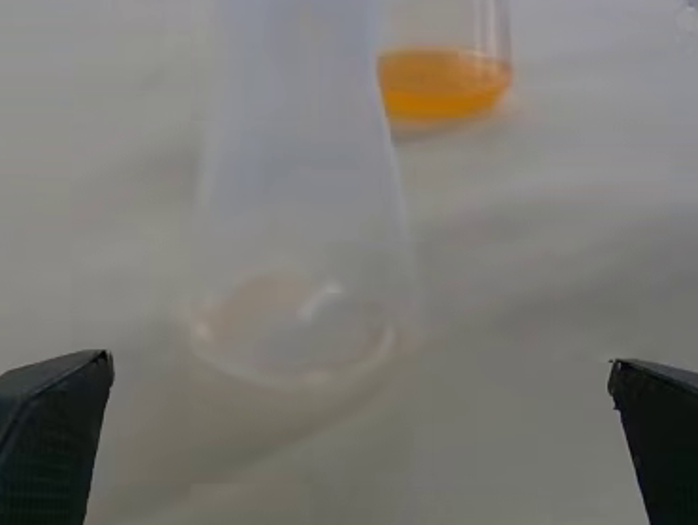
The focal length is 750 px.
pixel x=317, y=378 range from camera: 9.2 inches
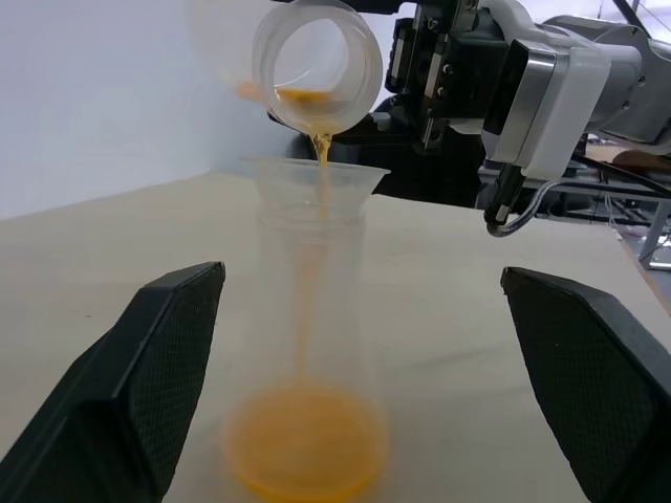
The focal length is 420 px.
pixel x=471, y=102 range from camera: 6.9 inches
